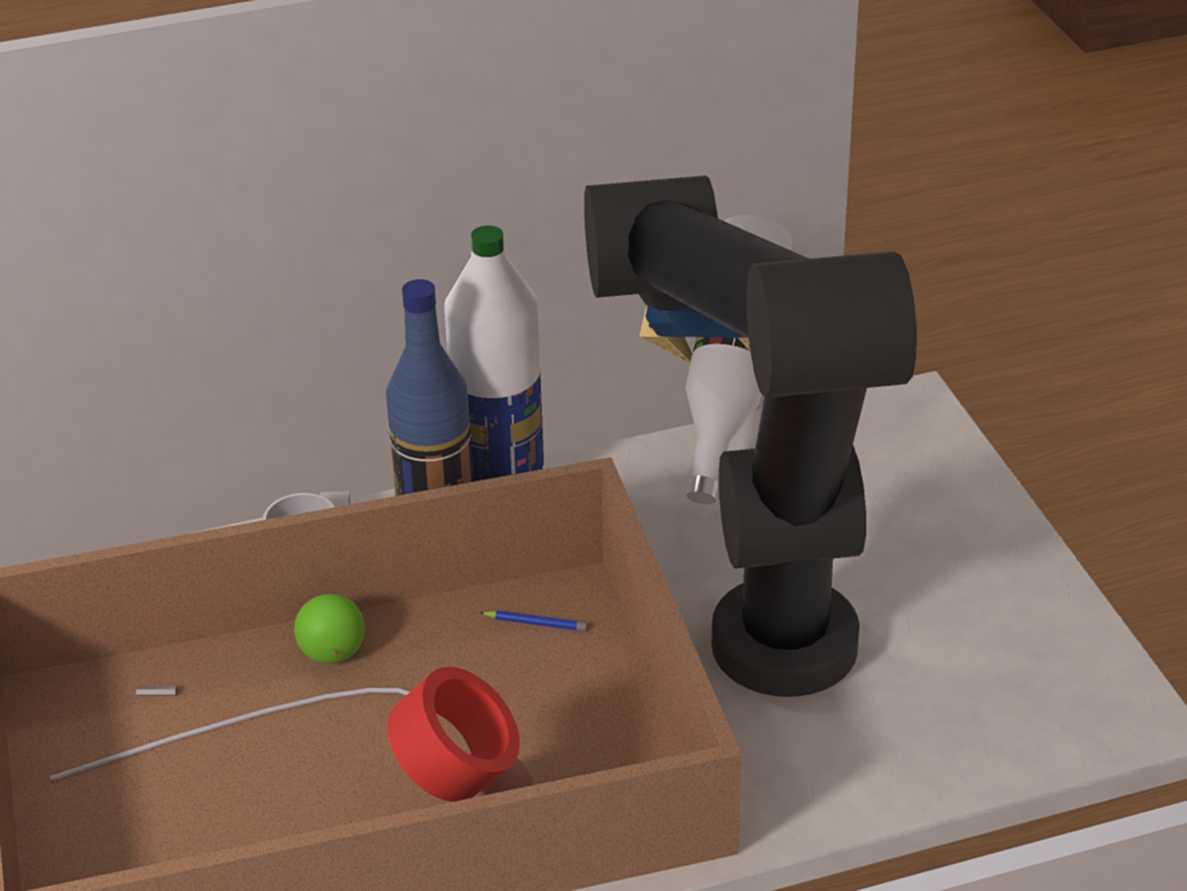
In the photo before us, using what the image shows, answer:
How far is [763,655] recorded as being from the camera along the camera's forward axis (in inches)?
81.75

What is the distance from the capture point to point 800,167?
2.597 m

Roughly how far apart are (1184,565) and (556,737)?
1547mm

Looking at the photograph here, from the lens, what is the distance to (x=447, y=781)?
1843mm

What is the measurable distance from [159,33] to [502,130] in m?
0.384

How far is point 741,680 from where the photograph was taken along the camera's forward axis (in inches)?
82.18

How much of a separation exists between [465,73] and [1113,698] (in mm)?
913

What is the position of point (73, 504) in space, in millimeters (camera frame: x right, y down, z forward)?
(-577, 65, 2557)

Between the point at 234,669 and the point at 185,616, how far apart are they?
0.226 ft

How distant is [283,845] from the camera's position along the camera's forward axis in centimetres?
179.7

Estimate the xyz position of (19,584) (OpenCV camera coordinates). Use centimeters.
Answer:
(-51.3, 12.4, 206.1)

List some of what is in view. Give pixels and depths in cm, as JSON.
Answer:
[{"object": "bottle", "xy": [498, 358], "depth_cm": 215.8}, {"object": "pen", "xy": [537, 620], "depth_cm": 215.5}]

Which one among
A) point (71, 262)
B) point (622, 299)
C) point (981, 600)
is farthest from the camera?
point (622, 299)

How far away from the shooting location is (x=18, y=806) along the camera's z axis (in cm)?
199.3

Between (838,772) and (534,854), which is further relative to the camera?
(838,772)

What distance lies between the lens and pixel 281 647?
7.030 ft

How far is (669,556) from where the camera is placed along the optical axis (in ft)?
7.341

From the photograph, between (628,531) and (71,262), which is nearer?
(628,531)
